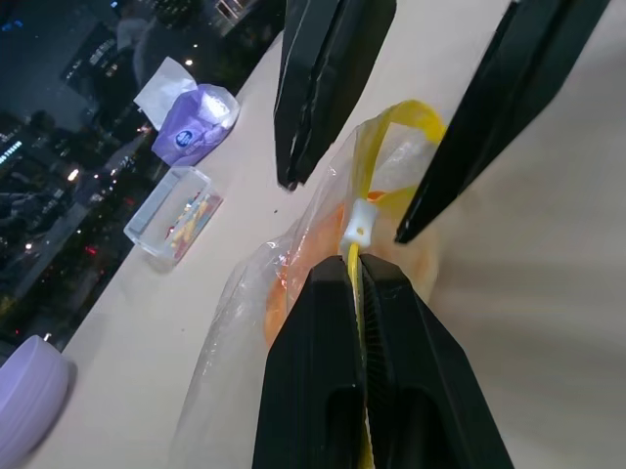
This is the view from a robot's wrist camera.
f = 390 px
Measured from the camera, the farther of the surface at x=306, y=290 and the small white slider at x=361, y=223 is the small white slider at x=361, y=223.
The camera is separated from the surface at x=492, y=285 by 15.6 cm.
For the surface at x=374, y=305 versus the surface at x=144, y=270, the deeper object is the surface at x=144, y=270.
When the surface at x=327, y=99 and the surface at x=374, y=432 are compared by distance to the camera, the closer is the surface at x=374, y=432.
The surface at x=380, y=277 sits 8.3 cm from the camera.
